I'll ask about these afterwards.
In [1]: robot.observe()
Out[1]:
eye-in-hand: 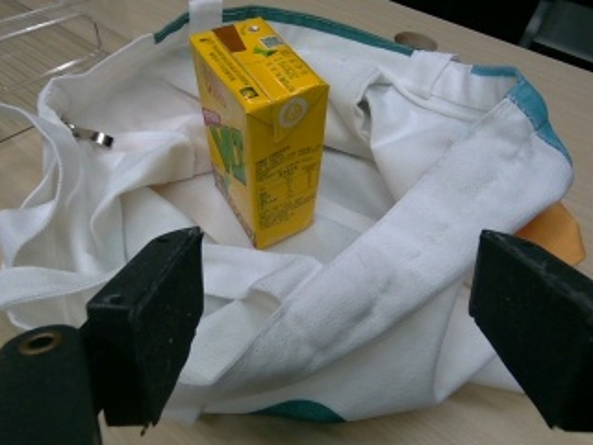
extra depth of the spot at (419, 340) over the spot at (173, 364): 89 mm
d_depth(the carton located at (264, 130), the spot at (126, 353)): 109 mm
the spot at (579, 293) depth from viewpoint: 69 mm
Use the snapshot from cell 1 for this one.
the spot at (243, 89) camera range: 168 mm
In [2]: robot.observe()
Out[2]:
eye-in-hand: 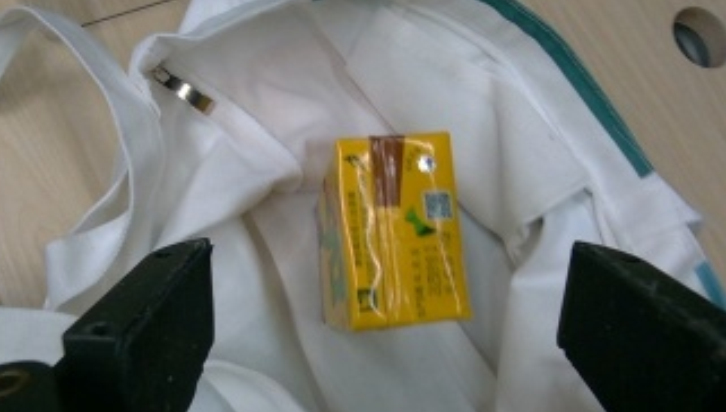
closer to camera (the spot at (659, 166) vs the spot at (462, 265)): The spot at (462, 265)
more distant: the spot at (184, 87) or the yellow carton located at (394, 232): The spot at (184, 87)
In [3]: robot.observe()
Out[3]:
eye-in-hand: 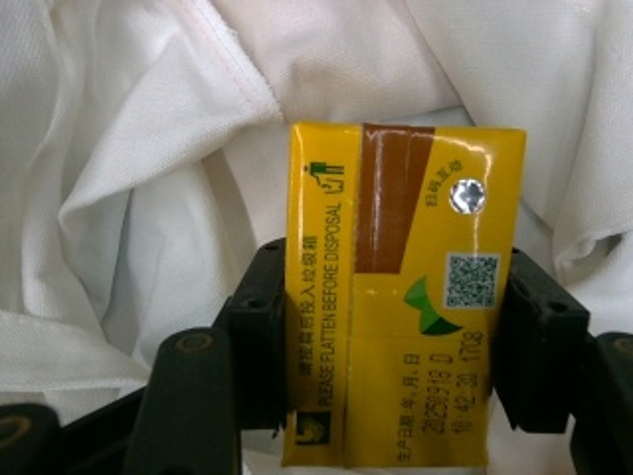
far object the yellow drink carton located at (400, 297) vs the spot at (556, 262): The spot at (556, 262)
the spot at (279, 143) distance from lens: 175 mm
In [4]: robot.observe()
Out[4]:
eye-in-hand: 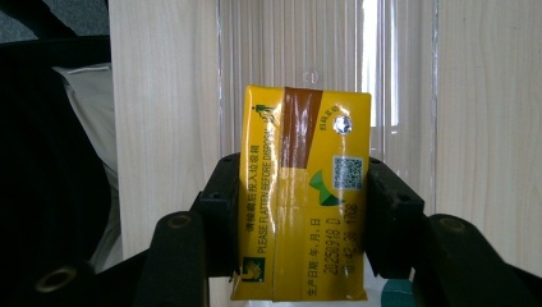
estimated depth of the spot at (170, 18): 259 mm
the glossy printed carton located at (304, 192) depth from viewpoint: 71 mm
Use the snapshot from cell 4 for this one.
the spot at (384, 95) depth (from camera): 271 mm
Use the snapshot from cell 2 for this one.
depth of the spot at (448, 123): 263 mm
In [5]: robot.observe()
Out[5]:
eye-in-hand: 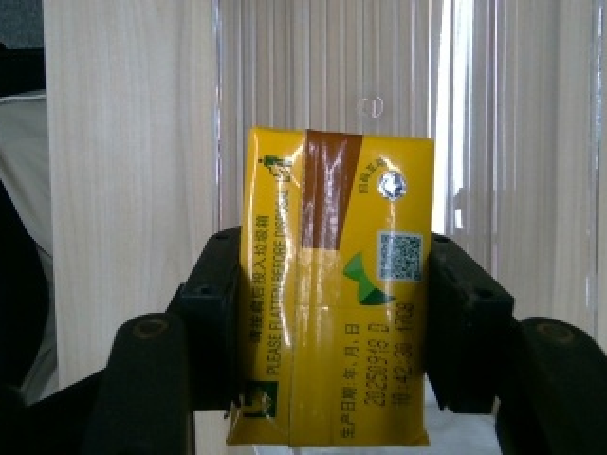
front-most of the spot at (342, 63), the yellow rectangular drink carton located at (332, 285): The yellow rectangular drink carton located at (332, 285)
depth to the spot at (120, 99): 232 mm
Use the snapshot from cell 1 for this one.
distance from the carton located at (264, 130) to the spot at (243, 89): 19 mm
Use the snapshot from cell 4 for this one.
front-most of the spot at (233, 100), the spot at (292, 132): The spot at (292, 132)
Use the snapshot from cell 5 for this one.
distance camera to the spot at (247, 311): 72 mm
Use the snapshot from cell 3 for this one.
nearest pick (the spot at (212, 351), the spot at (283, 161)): The spot at (212, 351)
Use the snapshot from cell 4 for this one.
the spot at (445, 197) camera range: 280 mm
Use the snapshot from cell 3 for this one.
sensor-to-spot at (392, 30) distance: 156 mm
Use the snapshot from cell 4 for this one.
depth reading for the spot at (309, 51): 266 mm
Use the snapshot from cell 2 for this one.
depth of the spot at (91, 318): 66 mm
